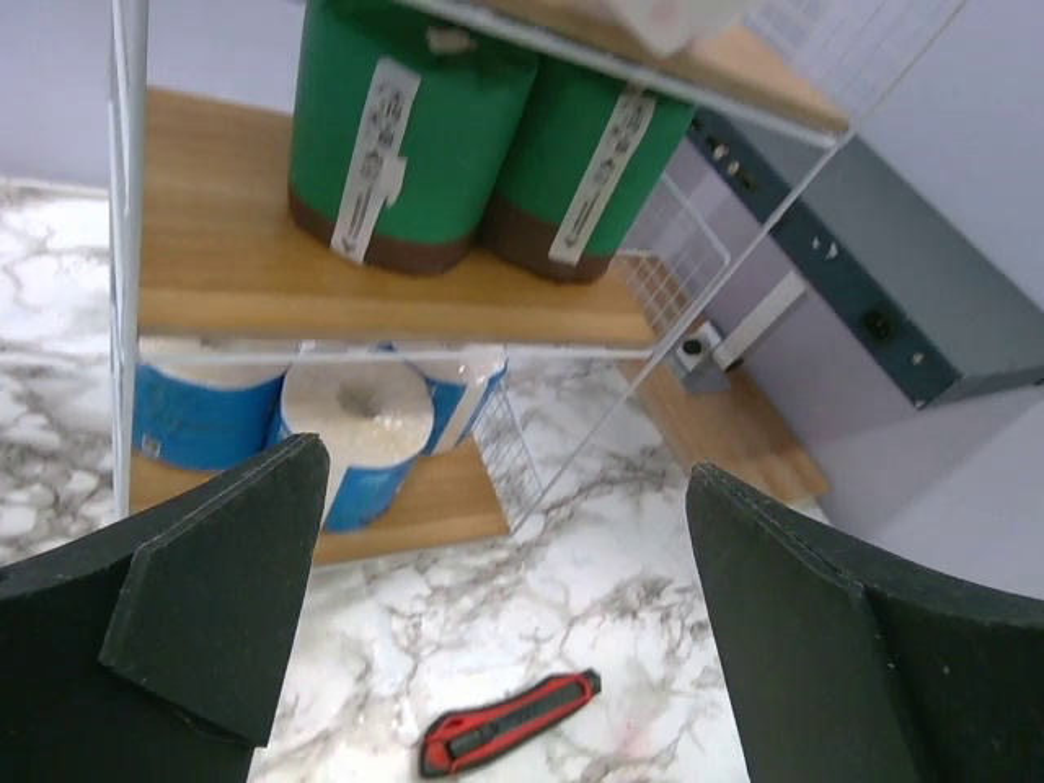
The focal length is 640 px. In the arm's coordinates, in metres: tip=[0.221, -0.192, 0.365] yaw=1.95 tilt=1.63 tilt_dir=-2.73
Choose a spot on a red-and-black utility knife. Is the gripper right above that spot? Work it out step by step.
Red-and-black utility knife: pixel (465, 741)
Where the gripper would land: below the picture
Error right in the picture ≈ 0.118 m
Error up in the picture ≈ 0.042 m
Picture right, in the arm's axes = (cos(yaw), sin(yaw)) = (cos(1.95), sin(1.95)) = (-0.370, 0.929)
Picture up, in the arm's axes = (-sin(yaw), cos(yaw)) = (-0.929, -0.370)
Move = error right * picture right + error up * picture up = 0.118 * (-0.370, 0.929) + 0.042 * (-0.929, -0.370) = (-0.083, 0.094) m
Target = tip + move = (0.221, -0.192) + (-0.083, 0.094) = (0.138, -0.098) m
Distance to move = sqrt((-0.083)^2 + 0.094^2) = 0.125 m
Lined up (within 0.02 m)? 0.125 >= 0.02, so no
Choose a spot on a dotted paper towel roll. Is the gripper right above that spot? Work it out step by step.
Dotted paper towel roll: pixel (462, 384)
Where the gripper would land: below the picture
Error right in the picture ≈ 0.060 m
Error up in the picture ≈ 0.273 m
Picture right, in the arm's axes = (cos(yaw), sin(yaw)) = (cos(1.95), sin(1.95)) = (-0.370, 0.929)
Picture up, in the arm's axes = (-sin(yaw), cos(yaw)) = (-0.929, -0.370)
Move = error right * picture right + error up * picture up = 0.060 * (-0.370, 0.929) + 0.273 * (-0.929, -0.370) = (-0.276, -0.045) m
Target = tip + move = (0.221, -0.192) + (-0.276, -0.045) = (-0.055, -0.237) m
Distance to move = sqrt((-0.276)^2 + (-0.045)^2) = 0.280 m
Lined up (within 0.02 m)? 0.280 >= 0.02, so no
